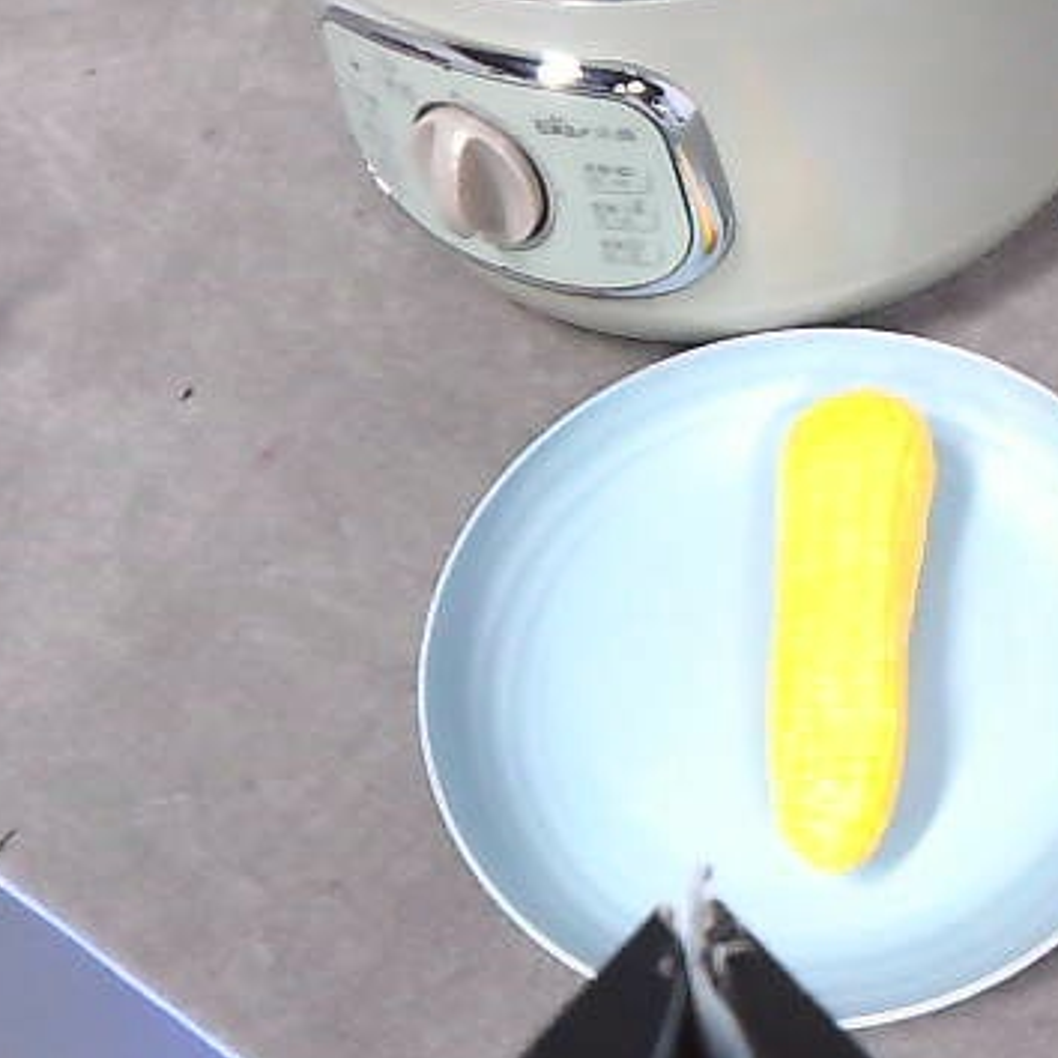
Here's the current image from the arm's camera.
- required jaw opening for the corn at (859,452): 3.3 cm
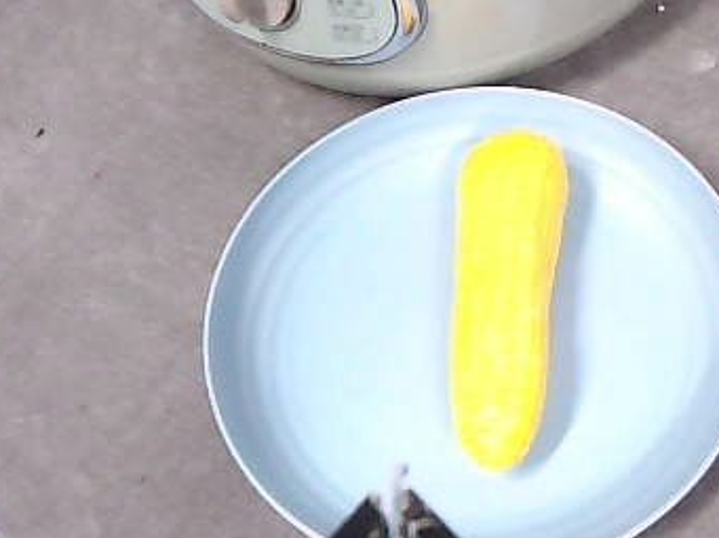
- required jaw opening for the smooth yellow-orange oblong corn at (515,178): 3.3 cm
